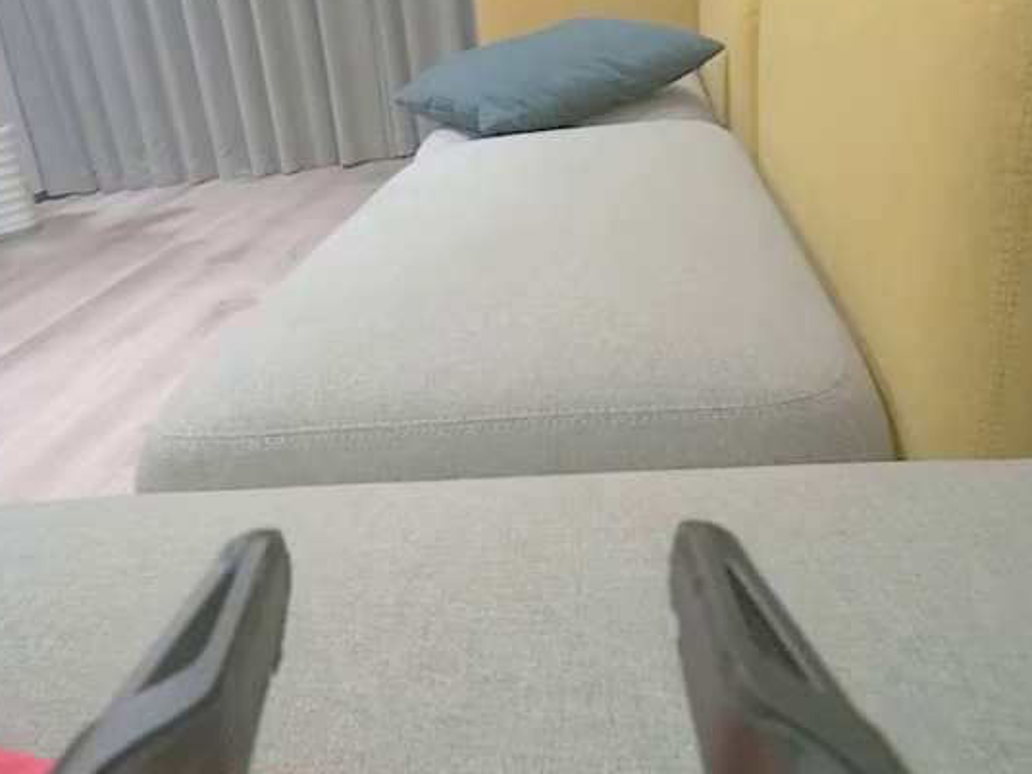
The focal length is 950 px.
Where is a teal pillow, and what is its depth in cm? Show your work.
Pixel: (572, 70)
Edge pixels: (426, 115), (695, 34)
Size in pixels = √((695 − 426)² + (115 − 34)²) = 281 px
Real size ≈ 50.4 cm
Depth = focal length × real size ÷ size in pixels = 950 × 50.4 ÷ 281 = 170.4 cm
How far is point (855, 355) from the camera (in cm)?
68.5
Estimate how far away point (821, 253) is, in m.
0.90
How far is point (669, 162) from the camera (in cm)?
122.8
